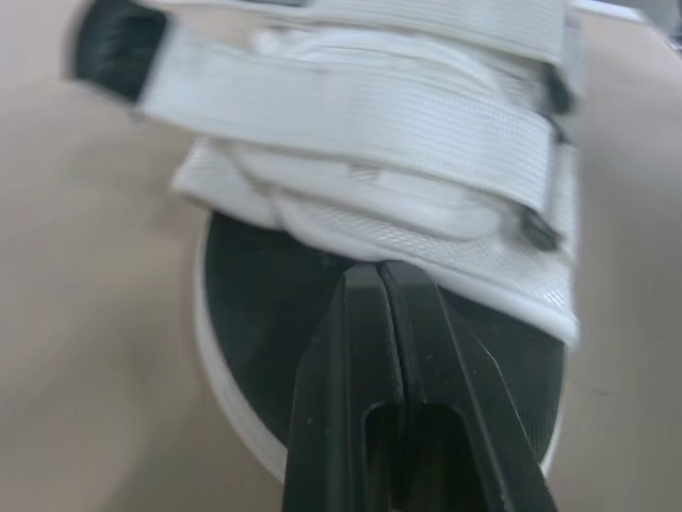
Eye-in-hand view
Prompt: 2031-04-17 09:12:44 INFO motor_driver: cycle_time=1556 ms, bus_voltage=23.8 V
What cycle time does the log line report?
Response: The log line reports a cycle time of 1556 ms.

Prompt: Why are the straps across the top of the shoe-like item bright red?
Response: The straps are actually white, not red.

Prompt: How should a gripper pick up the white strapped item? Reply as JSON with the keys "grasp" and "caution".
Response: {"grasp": "close gently on the edge of the white fabric", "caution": "avoid snagging or pulling the straps loose"}

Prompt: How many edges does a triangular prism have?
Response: Nine edges

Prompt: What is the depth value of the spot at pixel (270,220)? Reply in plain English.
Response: The camera's distance to the spot at pixel (270,220) comes out to 110 mm.

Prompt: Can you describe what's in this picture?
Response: A black gripper reaches toward what looks like a white strapped sandal or slipper with a dark insole, resting on a plain beige-grey surface.

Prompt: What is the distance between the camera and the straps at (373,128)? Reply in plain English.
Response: The depth of the straps at (373,128) is 99 mm.

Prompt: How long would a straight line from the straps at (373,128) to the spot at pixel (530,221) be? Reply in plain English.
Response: distance from the straps at (373,128) to the spot at pixel (530,221) is roughly 44 mm

